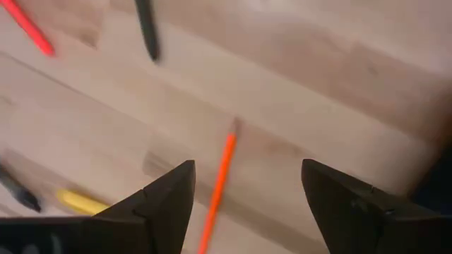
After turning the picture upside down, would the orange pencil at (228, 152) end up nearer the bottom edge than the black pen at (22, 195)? yes
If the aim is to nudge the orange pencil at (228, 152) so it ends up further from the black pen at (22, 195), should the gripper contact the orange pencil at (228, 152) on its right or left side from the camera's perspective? left
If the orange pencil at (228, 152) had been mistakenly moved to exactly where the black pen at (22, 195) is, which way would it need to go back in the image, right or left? right
